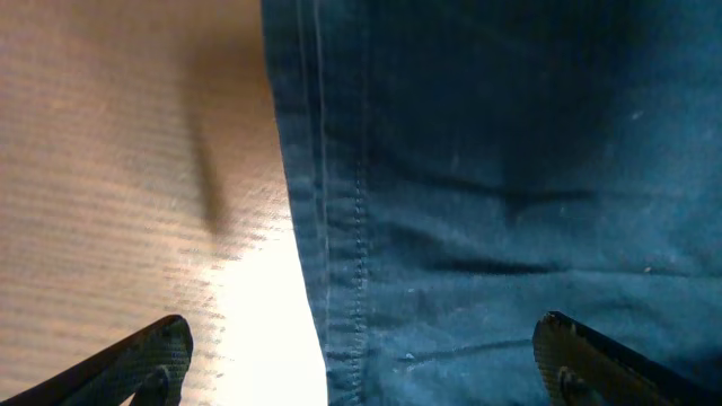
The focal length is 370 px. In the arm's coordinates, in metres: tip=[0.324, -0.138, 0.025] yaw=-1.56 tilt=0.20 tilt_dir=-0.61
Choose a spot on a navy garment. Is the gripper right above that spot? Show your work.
Navy garment: pixel (500, 124)
Spot straight below the gripper: (348, 269)
Gap right in the image ≈ 0.050 m
Gap up in the image ≈ 0.050 m
Image right, in the arm's axes = (cos(yaw), sin(yaw)) = (cos(-1.56), sin(-1.56)) = (0.011, -1.000)
Image up, in the arm's axes = (-sin(yaw), cos(yaw)) = (1.000, 0.011)
Move = gap right × image right + gap up × image up = 0.050 × (0.011, -1.000) + 0.050 × (1.000, 0.011) = (0.051, -0.049) m
New position = tip + move = (0.324, -0.138) + (0.051, -0.049) = (0.375, -0.187) m
Length of the move = √(0.051² + (-0.049)²) = 0.071 m
Lined up (within 0.02 m)? 0.071 ≥ 0.02, so no
